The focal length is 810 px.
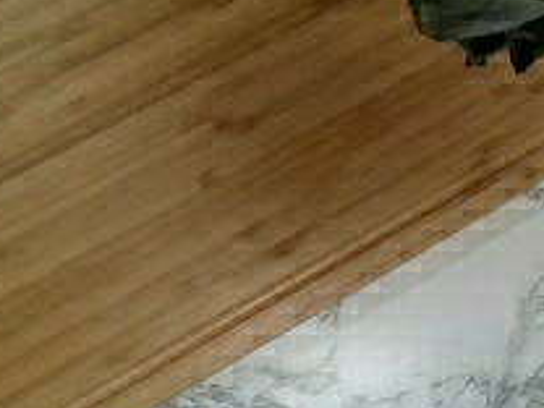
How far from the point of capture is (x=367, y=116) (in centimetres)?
41.5

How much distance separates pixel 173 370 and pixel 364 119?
0.521 feet

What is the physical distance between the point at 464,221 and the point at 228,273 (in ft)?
0.40

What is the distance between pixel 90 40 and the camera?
1.412 feet

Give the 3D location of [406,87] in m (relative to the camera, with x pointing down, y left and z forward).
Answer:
(-0.061, -0.070, 0.416)

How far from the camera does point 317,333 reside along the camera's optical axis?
41.7cm

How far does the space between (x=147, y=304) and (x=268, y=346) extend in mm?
64

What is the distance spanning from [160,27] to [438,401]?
0.792ft

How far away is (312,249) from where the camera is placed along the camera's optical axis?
1.336 ft

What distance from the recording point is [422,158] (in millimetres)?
410

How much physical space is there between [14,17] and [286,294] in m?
0.20

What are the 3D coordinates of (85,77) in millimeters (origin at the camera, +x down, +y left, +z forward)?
(-65, 95, 428)

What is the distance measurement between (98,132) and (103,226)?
48 millimetres

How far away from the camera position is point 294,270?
407 millimetres

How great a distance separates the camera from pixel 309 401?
1.355 ft

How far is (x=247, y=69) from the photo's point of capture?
42.3 centimetres

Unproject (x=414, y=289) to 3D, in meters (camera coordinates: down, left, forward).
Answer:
(0.044, -0.074, 0.415)

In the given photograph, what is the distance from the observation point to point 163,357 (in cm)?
40.7
